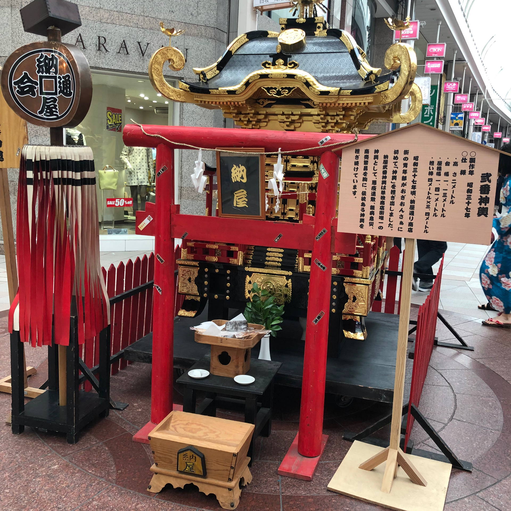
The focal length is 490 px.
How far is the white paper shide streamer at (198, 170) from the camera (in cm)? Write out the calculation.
Endpoints: (198, 150), (204, 188)
Real size ≈ 25.3 cm
Size in the image = √((204 − 198)² + (188 − 150)²) = 38 px
Distance from the camera = focal length × real size ÷ size in the image = 490 × 25.3 ÷ 38 = 326.2 cm
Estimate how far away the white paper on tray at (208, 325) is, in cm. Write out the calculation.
Endpoints: (194, 326), (224, 327)
Real size ≈ 20.9 cm
Size in the image = √((224 − 194)² + (327 − 326)²) = 30 px
Distance from the camera = focal length × real size ÷ size in the image = 490 × 20.9 ÷ 30 = 341.4 cm
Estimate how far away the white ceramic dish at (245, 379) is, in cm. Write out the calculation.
Endpoints: (233, 379), (255, 379)
Real size ≈ 13.9 cm
Size in the image = 255 − 233 = 22 px
Distance from the camera = focal length × real size ÷ size in the image = 490 × 13.9 ÷ 22 = 309.6 cm
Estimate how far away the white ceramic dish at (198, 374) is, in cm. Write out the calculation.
Endpoints: (187, 373), (209, 373)
Real size ≈ 14.9 cm
Size in the image = 209 − 187 = 22 px
Distance from the camera = focal length × real size ÷ size in the image = 490 × 14.9 ÷ 22 = 331.9 cm
